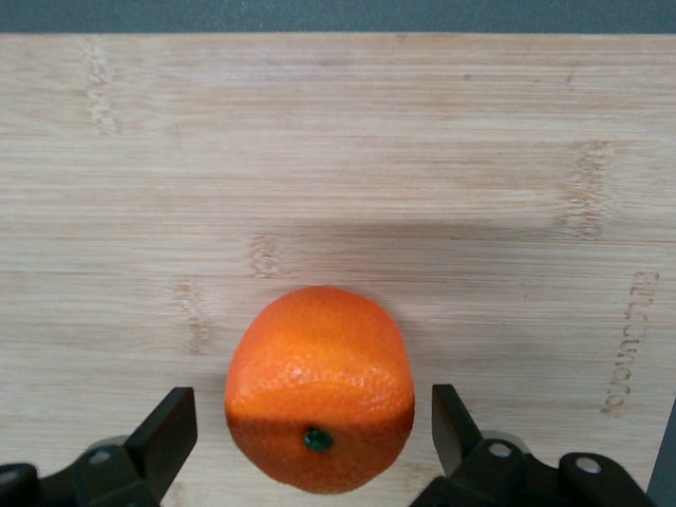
For the spot at pixel 612,104 and the spot at pixel 550,467, how much farther from the camera is the first, in mm? -> 39 millimetres
The small round bright-orange fruit or the spot at pixel 454,305, farther from camera? -> the spot at pixel 454,305
